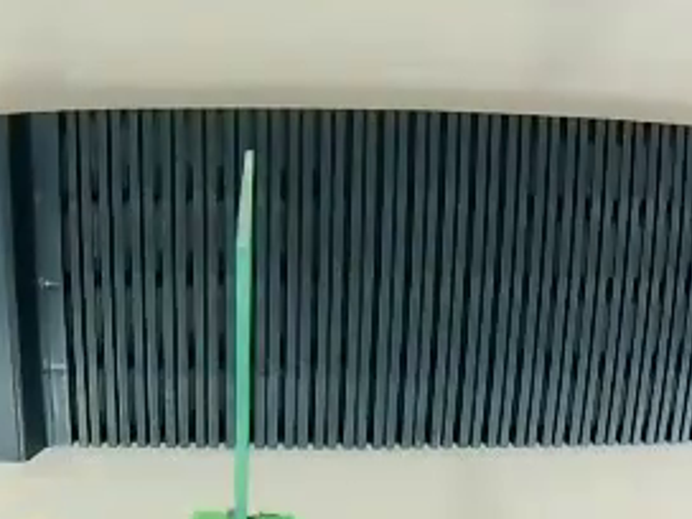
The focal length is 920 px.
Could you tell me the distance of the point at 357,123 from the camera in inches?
17.74

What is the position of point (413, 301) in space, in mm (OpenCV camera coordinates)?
(35, 21, 472)

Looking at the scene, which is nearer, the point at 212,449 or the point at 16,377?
the point at 16,377

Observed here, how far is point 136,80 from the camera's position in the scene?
1.493 feet

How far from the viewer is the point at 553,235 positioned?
472 mm

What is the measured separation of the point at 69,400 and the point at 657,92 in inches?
14.26

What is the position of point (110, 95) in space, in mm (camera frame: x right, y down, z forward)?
(-120, -86, 455)

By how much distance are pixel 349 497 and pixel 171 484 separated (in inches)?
4.02

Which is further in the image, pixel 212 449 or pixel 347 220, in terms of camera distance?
pixel 212 449

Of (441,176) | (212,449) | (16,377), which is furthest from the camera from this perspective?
(212,449)

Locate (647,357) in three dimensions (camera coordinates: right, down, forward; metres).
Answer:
(0.170, 0.052, 0.490)

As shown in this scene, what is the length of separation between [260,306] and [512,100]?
17.2 centimetres

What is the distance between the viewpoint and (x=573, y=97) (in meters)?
0.481

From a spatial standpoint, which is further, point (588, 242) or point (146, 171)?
point (588, 242)

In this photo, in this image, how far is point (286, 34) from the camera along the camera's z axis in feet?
1.506

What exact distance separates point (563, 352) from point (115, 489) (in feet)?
0.859

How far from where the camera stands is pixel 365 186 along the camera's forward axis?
1.501 feet

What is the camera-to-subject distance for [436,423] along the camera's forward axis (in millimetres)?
484

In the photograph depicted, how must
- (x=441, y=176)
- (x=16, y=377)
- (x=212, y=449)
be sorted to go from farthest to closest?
(x=212, y=449) > (x=441, y=176) > (x=16, y=377)

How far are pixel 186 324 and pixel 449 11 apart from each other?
0.213 metres

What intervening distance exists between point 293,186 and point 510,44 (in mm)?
139

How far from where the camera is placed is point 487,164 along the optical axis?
0.462 metres

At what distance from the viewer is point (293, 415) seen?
47.6 cm
